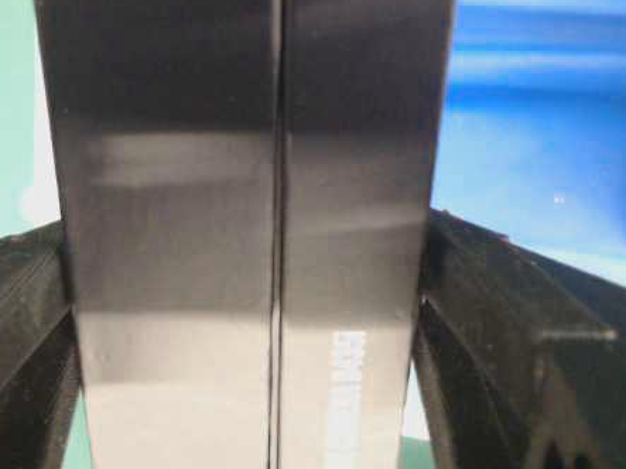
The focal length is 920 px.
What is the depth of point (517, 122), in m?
0.391
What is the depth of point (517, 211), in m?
0.402
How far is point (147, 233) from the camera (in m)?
0.127
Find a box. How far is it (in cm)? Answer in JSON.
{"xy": [245, 129], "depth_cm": 11.7}
